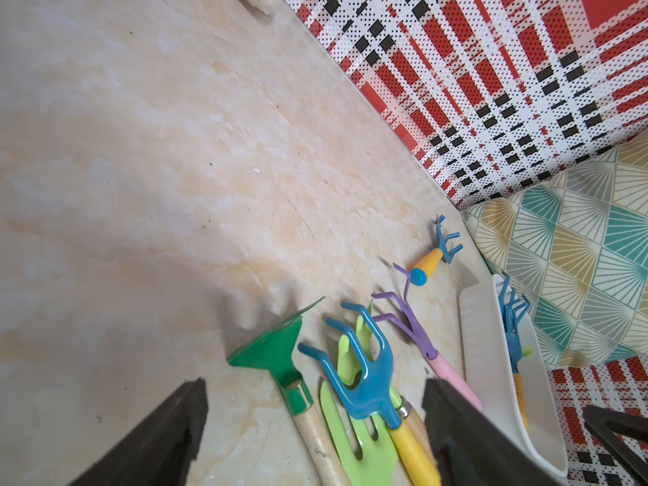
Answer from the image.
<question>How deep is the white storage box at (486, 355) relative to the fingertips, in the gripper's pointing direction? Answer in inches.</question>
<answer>About 8.4 inches</answer>
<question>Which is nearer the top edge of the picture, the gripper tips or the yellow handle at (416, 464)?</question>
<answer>The gripper tips</answer>
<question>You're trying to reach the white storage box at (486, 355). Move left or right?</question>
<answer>Right</answer>
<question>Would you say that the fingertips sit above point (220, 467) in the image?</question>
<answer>Yes</answer>
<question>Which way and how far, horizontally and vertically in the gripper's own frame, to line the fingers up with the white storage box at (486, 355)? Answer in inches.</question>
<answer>Right: 9.6 inches; down: 8.8 inches</answer>
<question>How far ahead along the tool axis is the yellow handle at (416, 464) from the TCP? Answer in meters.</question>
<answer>About 0.072 meters</answer>
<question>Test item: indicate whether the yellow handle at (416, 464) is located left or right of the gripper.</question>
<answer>Right</answer>
